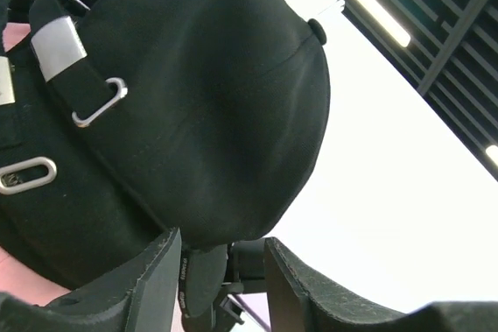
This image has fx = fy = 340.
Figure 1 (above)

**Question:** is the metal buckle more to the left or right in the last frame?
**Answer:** left

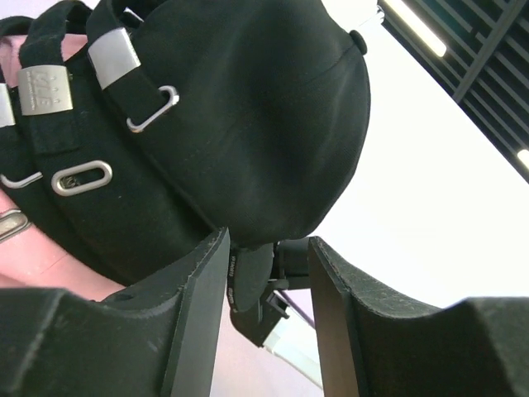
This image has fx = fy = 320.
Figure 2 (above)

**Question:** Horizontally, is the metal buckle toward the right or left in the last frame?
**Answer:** left

